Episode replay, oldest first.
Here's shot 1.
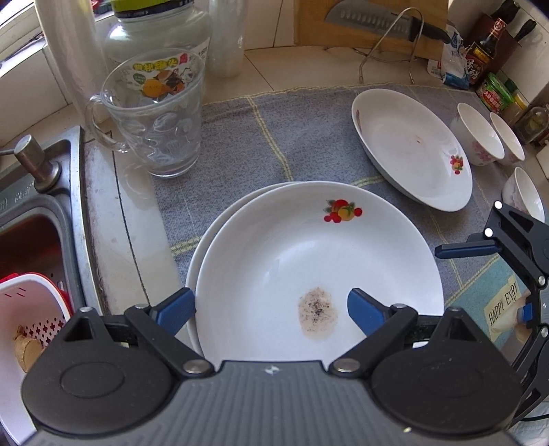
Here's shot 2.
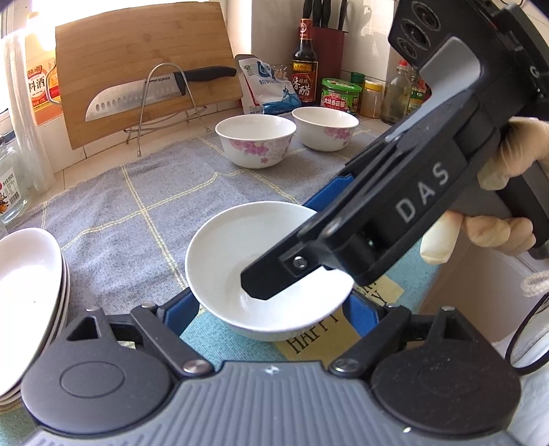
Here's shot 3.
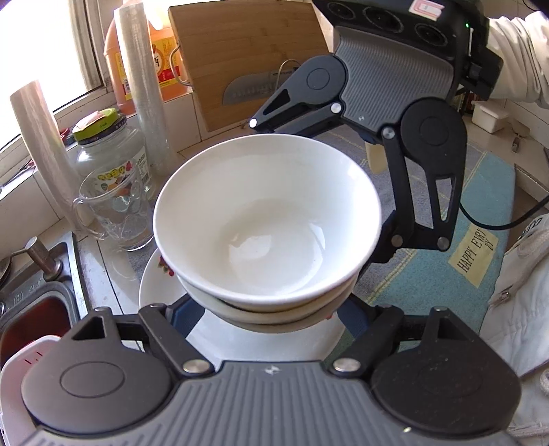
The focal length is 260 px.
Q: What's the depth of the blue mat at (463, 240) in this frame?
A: 27.5 centimetres.
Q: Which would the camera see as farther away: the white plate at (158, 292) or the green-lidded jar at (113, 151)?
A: The green-lidded jar.
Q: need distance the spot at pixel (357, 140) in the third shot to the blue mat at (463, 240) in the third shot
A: 28.5 centimetres.
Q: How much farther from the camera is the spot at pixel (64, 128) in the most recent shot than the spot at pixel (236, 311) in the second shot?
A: 19.8 centimetres.
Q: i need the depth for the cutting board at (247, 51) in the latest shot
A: 38.7 centimetres.
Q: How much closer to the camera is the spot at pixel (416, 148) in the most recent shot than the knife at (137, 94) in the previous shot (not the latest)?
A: 22.6 centimetres.
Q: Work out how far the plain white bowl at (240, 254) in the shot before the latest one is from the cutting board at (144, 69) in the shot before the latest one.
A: 39.7 centimetres.
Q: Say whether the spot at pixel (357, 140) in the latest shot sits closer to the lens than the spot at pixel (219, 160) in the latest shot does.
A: No.
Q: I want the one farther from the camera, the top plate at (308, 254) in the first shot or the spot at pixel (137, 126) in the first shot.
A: The top plate at (308, 254) in the first shot.
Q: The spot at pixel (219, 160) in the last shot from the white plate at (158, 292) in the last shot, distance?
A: 13.4 centimetres.
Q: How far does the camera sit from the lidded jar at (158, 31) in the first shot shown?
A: 16.2 centimetres.
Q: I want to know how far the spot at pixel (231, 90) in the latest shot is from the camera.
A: 38.7 centimetres.
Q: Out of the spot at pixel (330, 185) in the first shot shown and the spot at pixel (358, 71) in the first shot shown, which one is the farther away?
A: The spot at pixel (358, 71) in the first shot shown.
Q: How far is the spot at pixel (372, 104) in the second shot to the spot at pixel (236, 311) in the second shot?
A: 63.1 centimetres.
